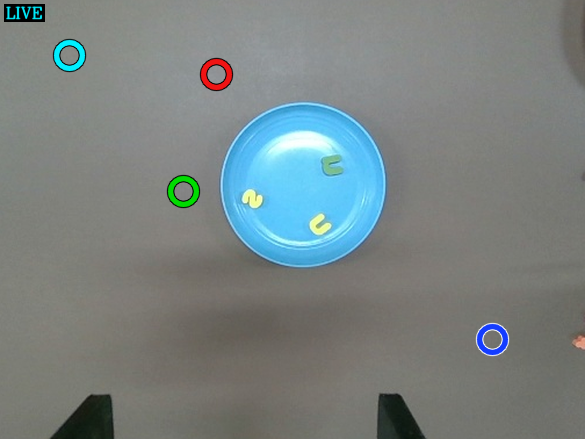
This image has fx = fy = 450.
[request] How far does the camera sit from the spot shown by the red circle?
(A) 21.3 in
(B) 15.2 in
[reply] A
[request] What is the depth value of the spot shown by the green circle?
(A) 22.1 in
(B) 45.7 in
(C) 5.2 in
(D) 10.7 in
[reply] A
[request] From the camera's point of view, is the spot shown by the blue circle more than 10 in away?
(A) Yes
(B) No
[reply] A
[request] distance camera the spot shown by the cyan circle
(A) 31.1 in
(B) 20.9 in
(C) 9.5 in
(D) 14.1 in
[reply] B
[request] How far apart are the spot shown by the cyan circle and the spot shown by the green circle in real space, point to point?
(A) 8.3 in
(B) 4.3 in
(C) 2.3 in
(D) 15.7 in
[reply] A
